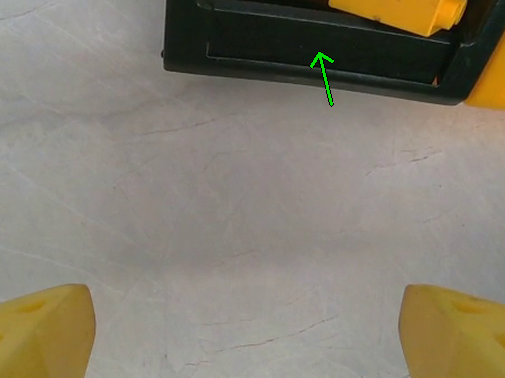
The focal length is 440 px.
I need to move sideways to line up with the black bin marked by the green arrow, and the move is 2.7 cm to the right.
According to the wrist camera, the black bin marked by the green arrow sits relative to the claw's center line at 3.1 cm up.
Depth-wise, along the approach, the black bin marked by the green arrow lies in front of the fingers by 9.2 cm.
